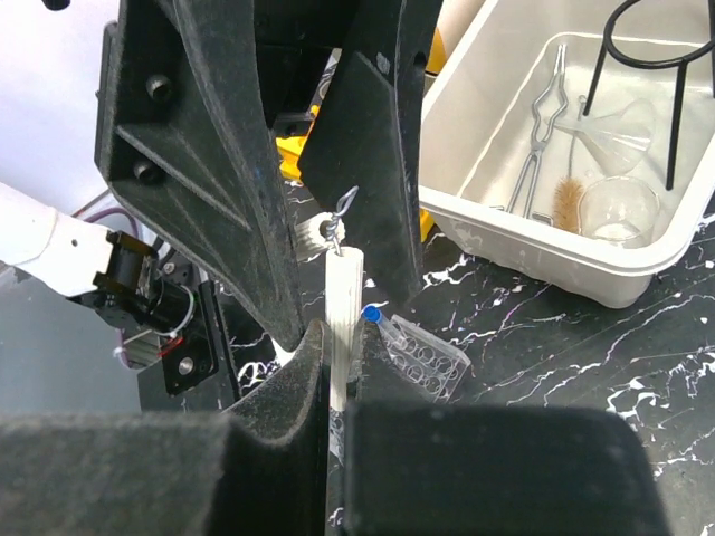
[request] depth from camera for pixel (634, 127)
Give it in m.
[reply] Somewhere near 0.458 meters.
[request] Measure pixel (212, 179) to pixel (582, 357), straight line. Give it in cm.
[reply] Somewhere around 35.8 centimeters.
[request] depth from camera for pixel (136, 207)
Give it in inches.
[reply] Close to 5.9 inches.
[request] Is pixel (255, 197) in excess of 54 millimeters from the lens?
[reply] Yes.
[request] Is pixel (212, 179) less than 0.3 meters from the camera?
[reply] Yes.
